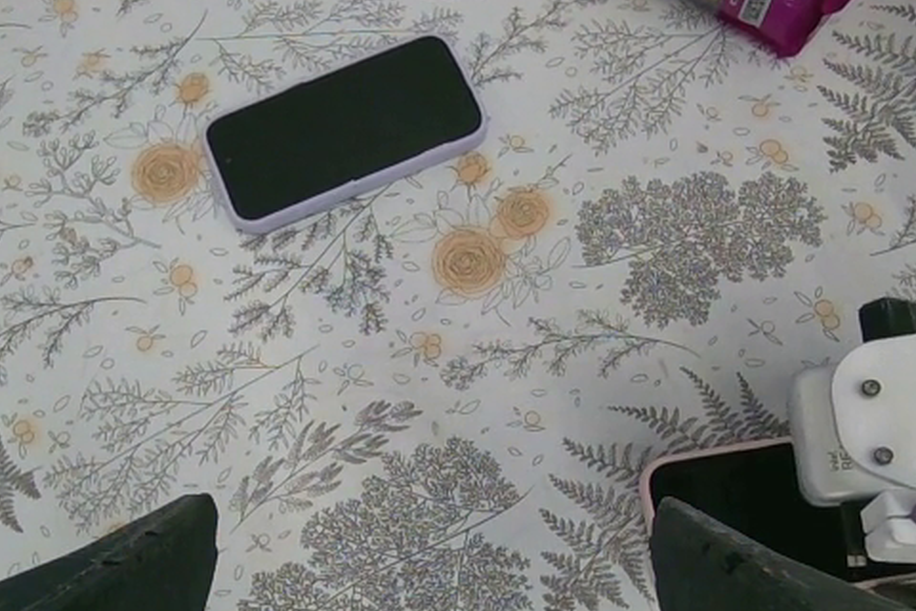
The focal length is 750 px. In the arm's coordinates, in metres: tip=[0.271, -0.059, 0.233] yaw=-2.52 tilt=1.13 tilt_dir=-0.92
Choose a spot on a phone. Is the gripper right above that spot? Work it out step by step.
Phone: at (355, 128)
Spot straight below the gripper: (459, 575)
Offset right in the image ≈ -0.058 m
Offset up in the image ≈ 0.241 m
Image right, in the arm's axes = (cos(yaw), sin(yaw)) = (cos(-2.52), sin(-2.52)) = (-0.813, -0.582)
Image up, in the arm's axes = (-sin(yaw), cos(yaw)) = (0.582, -0.813)
Move = offset right * image right + offset up * image up = -0.058 * (-0.813, -0.582) + 0.241 * (0.582, -0.813) = (0.187, -0.162) m
Target = tip + move = (0.271, -0.059) + (0.187, -0.162) = (0.458, -0.221) m
Length of the move = sqrt(0.187^2 + (-0.162)^2) = 0.247 m
Lined up (within 0.02 m)? 0.247 >= 0.02, so no
